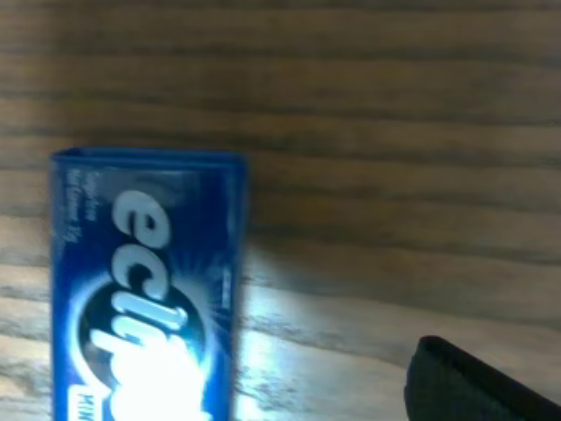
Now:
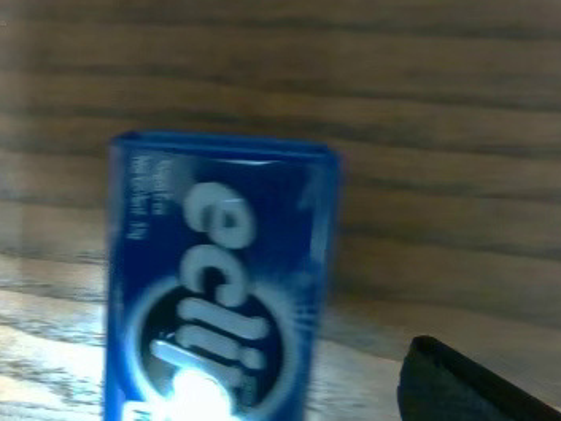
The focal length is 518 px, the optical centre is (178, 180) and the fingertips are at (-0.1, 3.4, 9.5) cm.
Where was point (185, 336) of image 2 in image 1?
[118, 325]
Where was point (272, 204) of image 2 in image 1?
[184, 208]
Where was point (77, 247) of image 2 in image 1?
[34, 251]
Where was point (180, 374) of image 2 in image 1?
[116, 360]
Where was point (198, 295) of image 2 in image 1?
[128, 289]
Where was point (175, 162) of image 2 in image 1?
[103, 174]
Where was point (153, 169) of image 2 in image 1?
[84, 180]
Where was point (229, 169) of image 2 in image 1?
[148, 178]
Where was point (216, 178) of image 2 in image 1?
[137, 187]
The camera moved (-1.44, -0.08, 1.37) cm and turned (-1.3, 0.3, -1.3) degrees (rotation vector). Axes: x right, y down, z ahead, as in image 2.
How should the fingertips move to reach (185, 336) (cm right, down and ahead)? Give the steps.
In image 1: (118, 325)
Lens distortion: small
Without the rotation = (118, 325) rotated by (1.3, -0.3, 1.3) degrees = (112, 311)
Disparity in x = 112 − 185 = -73 px
Pixels from centre = 112 − 178 = -66 px
Depth = (focal length × move right − pixels from centre × move ahead) / disparity = (518 × (-1.44) − (-66) × 1.37) / (-73) = (-745.92 − (-90.42)) / (-73) = -655.5 / (-73) = 9.0 cm
Right of the camera = (x − centre x) × depth / focal length = (185 − 178) × 9.0 / 518 = 0.1 cm
Down from the camera = (y − centre y) × depth / focal length = (336 − 180) × 9.0 / 518 = 2.7 cm
Offset = (right, down, depth) − fingertips = (0.1, 2.7, 9.0) − (-0.1, 3.4, 9.5) = (0.2, -0.7, -0.5) cm
Would the fingertips close on that exact spot? yes
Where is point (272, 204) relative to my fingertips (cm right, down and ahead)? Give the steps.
In image 1: (184, 208)
Lens distortion: small
Without the rotation = (184, 208) rotated by (1.3, -0.3, 1.3) degrees = (181, 196)
Disparity in x = 181 − 272 = -91 px
Pixels from centre = 181 − 178 = 3 px
Depth = (focal length × move right − pixels from centre × move ahead) / disparity = (518 × (-1.44) − 3 × 1.37) / (-91) = (-745.92 − 4.11) / (-91) = -750.03 / (-91) = 8.2 cm
Right of the camera = (x − centre x) × depth / focal length = (272 − 178) × 8.2 / 518 = 1.5 cm
Down from the camera = (y − centre y) × depth / focal length = (204 − 180) × 8.2 / 518 = 0.4 cm
Offset = (right, down, depth) − fingertips = (1.5, 0.4, 8.2) − (-0.1, 3.4, 9.5) = (1.6, -3.0, -1.3) cm
Would the fingertips close on that exact spot? no
